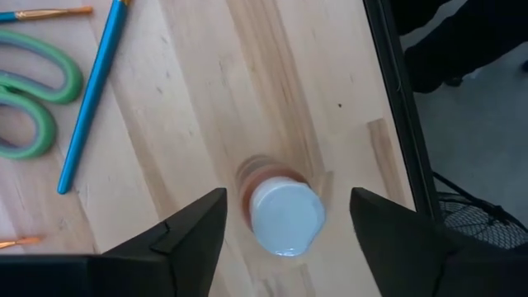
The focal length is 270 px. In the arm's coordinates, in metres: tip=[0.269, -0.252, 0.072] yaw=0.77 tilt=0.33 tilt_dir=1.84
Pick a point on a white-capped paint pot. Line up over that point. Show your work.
White-capped paint pot: pixel (284, 222)
Going straight down, the gripper lands at: (291, 197)
Offset right in the image ≈ -0.007 m
Offset up in the image ≈ -0.006 m
Image right, in the arm's axes = (cos(yaw), sin(yaw)) = (cos(0.77), sin(0.77)) = (0.718, 0.696)
Image up, in the arm's axes = (-sin(yaw), cos(yaw)) = (-0.696, 0.718)
Move = offset right * image right + offset up * image up = -0.007 * (0.718, 0.696) + (-0.006) * (-0.696, 0.718) = (-0.001, -0.009) m
Target = tip + move = (0.269, -0.252) + (-0.001, -0.009) = (0.268, -0.261) m
Distance to move = sqrt((-0.001)^2 + (-0.009)^2) = 0.009 m
Lined up before moving (within 0.02 m)? 0.009 < 0.02, so yes
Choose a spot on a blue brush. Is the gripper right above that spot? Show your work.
Blue brush: pixel (93, 91)
Going straight down, the gripper lands at: (291, 197)
Offset right in the image ≈ -0.109 m
Offset up in the image ≈ 0.054 m
Image right, in the arm's axes = (cos(yaw), sin(yaw)) = (cos(0.77), sin(0.77)) = (0.718, 0.696)
Image up, in the arm's axes = (-sin(yaw), cos(yaw)) = (-0.696, 0.718)
Move = offset right * image right + offset up * image up = -0.109 * (0.718, 0.696) + 0.054 * (-0.696, 0.718) = (-0.116, -0.037) m
Target = tip + move = (0.269, -0.252) + (-0.116, -0.037) = (0.153, -0.289) m
Distance to move = sqrt((-0.116)^2 + (-0.037)^2) = 0.122 m
Lined up (within 0.02 m)? 0.122 >= 0.02, so no
